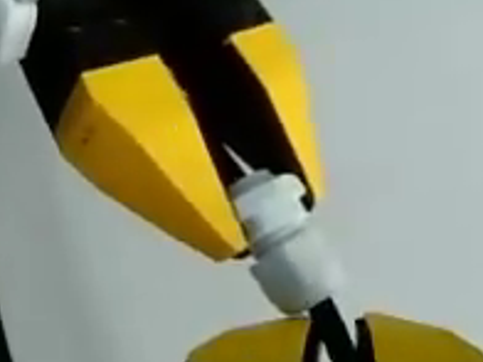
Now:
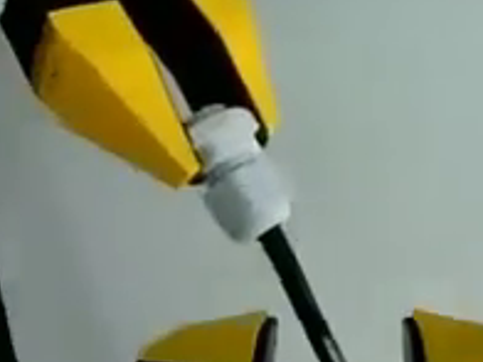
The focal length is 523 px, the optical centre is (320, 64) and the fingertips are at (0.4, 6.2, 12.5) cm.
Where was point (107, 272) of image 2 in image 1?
[111, 289]
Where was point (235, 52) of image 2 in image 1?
[282, 112]
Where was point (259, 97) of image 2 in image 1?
[306, 160]
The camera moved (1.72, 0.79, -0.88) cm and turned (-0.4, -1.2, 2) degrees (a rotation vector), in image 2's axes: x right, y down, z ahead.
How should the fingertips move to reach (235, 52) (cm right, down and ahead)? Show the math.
Match in image 1: (282, 112)
Lens distortion: small
Without the rotation = (282, 112) rotated by (0.4, 1.2, -2) degrees = (295, 109)
Shift in x = 295 - 235 = 60 px
Pixels from centre = 295 - 320 = -25 px
Depth = (focal length * move right - pixels from centre * move ahead) / shift = (523 * 1.72 - (-25) * (-0.88)) / 60 = (899.56 - 22) / 60 = 877.56 / 60 = 14.6 cm
Right of the camera = (x - centre x) * depth / focal length = (235 - 320) * 14.6 / 523 = -2.4 cm
Down from the camera = (y - centre y) * depth / focal length = (52 - 64) * 14.6 / 523 = -0.3 cm
Offset = (right, down, depth) - fingertips = (-2.4, -0.3, 14.6) - (0.4, 6.2, 12.5) = (-2.8, -6.5, 2.1) cm
If I closed now, would that point be between the fingertips? no
